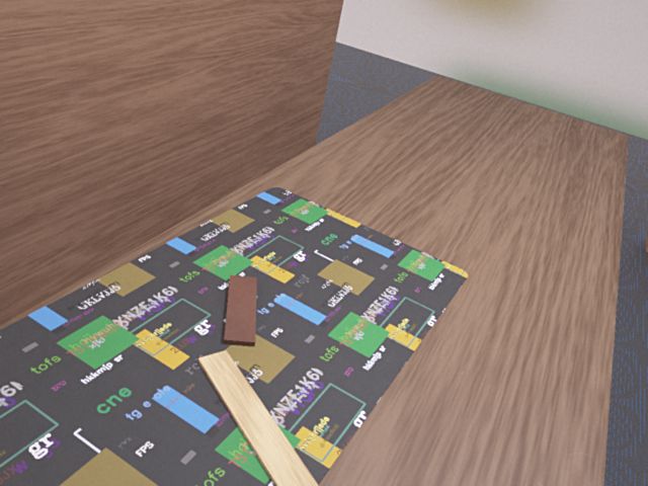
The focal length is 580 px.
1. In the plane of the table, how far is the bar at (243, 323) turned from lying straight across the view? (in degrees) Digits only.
85
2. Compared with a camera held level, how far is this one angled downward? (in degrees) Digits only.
31
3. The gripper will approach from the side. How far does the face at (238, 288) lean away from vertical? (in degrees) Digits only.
90
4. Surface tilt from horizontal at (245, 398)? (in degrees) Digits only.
0
